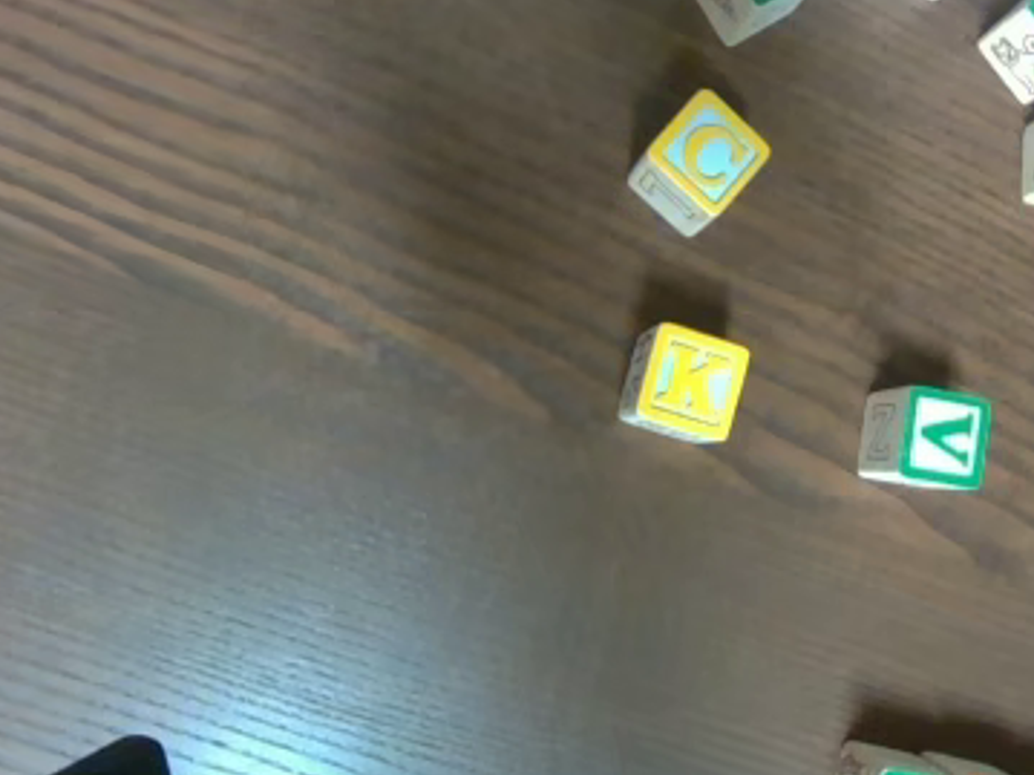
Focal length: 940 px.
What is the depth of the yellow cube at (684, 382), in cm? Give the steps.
True size ≈ 3.4 cm
Endpoints: (632, 368), (737, 398)
Size in the image = √((737 - 632)² + (398 - 368)²) = 109 px
Depth = focal length × true size / size in the image = 940 × 3.4 / 109 = 29.3 cm
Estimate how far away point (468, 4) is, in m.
0.306
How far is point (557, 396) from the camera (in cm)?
31.1
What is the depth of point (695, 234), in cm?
31.5
